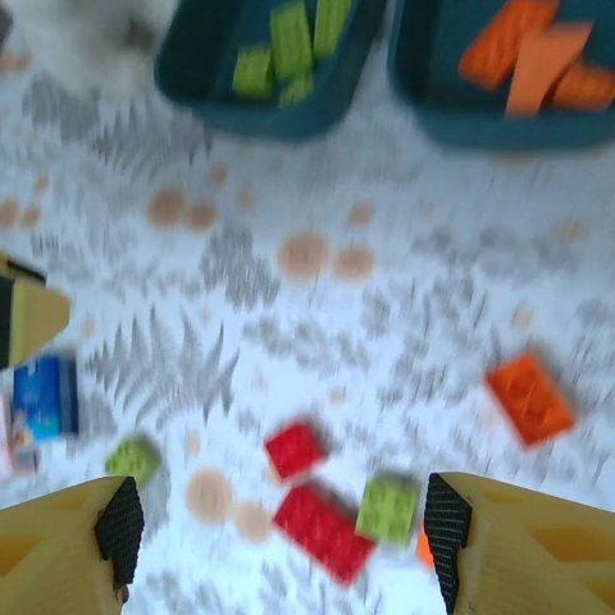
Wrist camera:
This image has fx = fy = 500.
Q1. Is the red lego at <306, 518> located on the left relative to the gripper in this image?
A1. no

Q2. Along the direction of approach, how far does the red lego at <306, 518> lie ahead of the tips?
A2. about 16.3cm

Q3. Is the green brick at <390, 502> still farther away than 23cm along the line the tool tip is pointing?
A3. no

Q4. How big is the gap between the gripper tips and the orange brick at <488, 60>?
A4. about 36.0cm

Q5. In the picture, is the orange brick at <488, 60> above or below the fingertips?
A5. above

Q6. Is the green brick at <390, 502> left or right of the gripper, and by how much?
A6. 6.8cm right

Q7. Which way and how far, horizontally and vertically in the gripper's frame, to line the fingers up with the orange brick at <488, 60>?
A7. 14.9cm right, 8.1cm up

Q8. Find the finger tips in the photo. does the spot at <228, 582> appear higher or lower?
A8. lower

